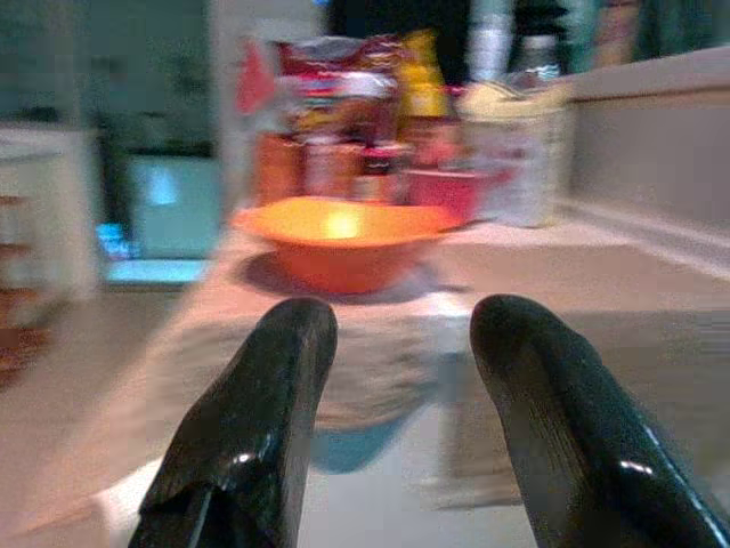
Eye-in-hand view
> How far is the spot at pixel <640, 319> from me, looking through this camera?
40.2 cm
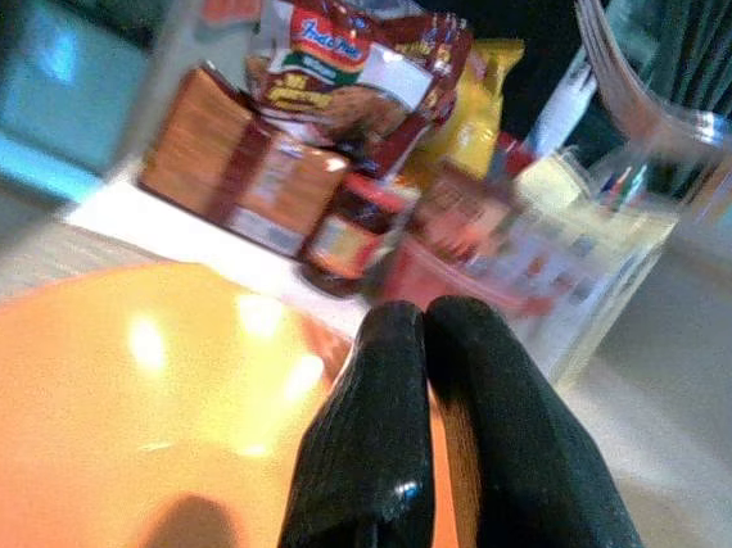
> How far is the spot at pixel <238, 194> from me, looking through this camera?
49.9 cm
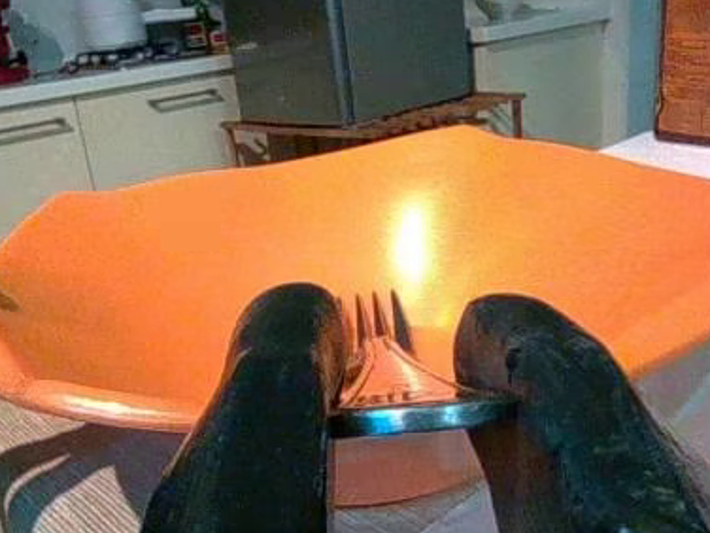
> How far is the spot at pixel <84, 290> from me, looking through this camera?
21.6 cm
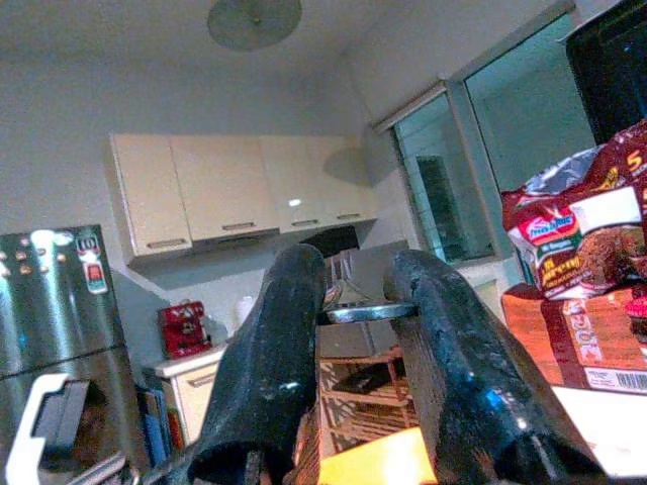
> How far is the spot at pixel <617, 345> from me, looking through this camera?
44.9 cm
